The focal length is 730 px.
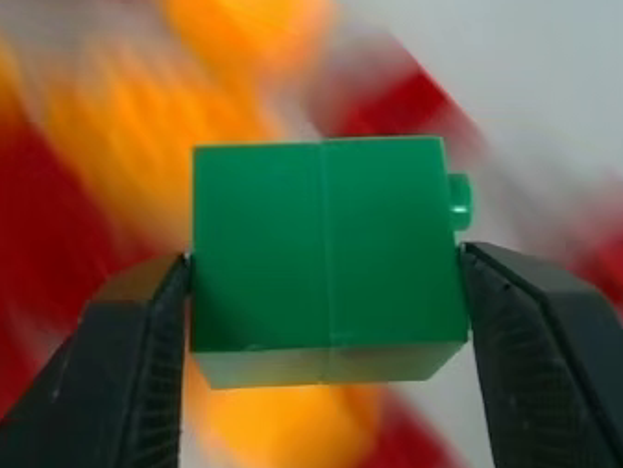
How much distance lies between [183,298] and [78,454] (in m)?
0.037

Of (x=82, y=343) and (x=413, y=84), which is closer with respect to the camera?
(x=82, y=343)

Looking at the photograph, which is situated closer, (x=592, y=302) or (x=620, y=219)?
(x=592, y=302)

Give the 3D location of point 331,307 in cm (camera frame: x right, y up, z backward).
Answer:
(0.3, -1.0, -10.1)

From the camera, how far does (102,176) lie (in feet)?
0.568

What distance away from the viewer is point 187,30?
0.201 meters

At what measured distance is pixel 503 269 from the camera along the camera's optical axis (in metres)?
0.089

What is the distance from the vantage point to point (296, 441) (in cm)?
16.1

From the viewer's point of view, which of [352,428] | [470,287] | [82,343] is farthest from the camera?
[352,428]

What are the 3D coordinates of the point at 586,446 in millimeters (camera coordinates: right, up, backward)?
(25, -19, -66)

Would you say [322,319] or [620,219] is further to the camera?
[620,219]

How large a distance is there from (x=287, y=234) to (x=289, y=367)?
0.069ft

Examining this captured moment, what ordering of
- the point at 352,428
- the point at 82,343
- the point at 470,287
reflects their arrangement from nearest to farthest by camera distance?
the point at 82,343
the point at 470,287
the point at 352,428

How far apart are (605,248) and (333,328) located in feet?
0.470

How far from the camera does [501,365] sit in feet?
0.290

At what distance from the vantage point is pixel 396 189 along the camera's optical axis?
0.107 metres

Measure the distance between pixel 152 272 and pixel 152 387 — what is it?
2.1 cm

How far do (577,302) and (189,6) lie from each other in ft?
0.494

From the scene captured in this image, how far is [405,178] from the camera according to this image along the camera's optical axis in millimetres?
108

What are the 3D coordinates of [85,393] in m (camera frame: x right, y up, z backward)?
(-0.021, -0.015, -0.068)

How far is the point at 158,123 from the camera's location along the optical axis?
0.186 metres

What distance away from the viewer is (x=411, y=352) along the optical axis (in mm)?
105
